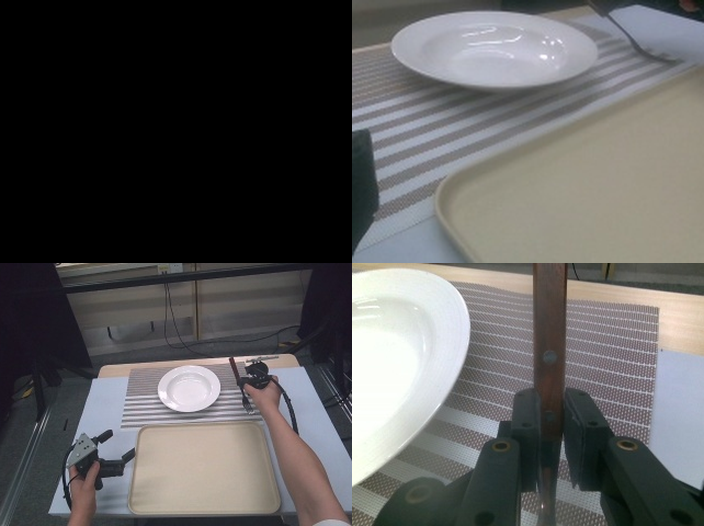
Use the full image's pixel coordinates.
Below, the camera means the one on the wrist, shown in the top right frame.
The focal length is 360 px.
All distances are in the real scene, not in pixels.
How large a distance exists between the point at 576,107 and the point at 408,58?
0.545ft

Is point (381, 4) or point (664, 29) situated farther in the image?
point (381, 4)

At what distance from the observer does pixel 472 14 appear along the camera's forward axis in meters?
0.45

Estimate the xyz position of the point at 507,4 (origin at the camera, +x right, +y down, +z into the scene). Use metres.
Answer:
(-0.089, -0.556, 1.557)

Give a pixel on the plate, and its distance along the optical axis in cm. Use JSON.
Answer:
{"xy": [493, 49], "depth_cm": 43.3}

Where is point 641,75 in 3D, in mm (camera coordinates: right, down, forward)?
(129, -64, 418)

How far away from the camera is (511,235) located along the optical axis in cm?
20.8

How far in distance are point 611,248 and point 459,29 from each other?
1.047 feet

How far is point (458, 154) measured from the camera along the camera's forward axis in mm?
270

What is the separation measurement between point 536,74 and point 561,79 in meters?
0.07

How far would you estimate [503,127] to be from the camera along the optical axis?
30.5cm

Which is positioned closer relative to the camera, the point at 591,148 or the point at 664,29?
the point at 591,148

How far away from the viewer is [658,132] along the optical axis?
31.3 centimetres

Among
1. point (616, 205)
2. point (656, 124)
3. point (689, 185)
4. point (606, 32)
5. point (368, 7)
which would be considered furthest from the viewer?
point (368, 7)

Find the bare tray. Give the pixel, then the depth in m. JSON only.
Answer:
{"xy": [621, 195], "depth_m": 0.244}

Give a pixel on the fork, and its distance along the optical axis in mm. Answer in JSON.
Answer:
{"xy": [621, 27], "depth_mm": 533}

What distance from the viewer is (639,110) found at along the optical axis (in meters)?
0.34

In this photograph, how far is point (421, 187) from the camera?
0.781ft

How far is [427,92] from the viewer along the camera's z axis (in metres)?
0.34

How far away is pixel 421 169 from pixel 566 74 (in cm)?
16.1
